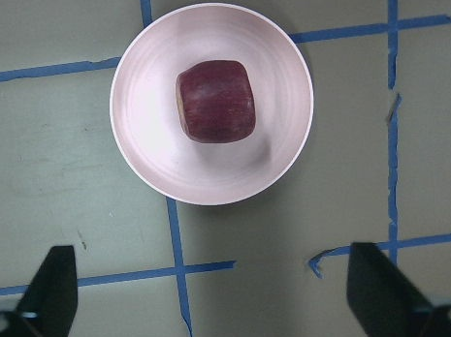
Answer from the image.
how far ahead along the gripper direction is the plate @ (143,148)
Around 29.5 centimetres

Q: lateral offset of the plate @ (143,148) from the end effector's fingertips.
5.4 centimetres left

